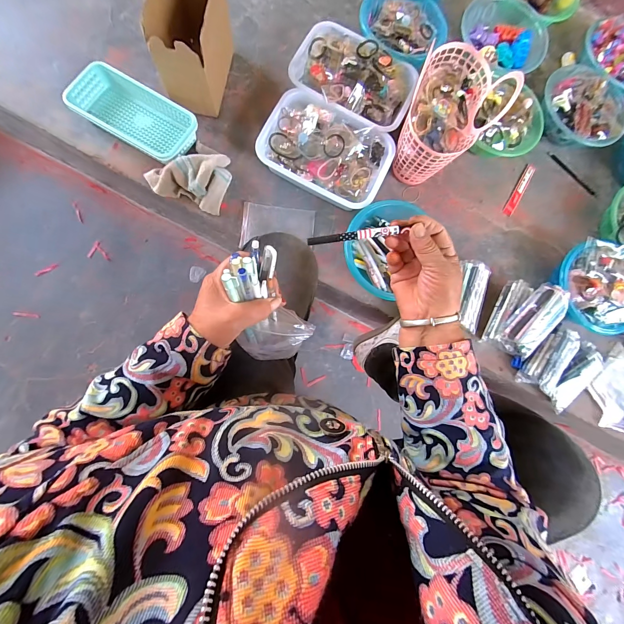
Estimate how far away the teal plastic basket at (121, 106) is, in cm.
67.0
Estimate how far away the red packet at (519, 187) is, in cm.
80.5
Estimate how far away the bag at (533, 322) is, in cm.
68.5
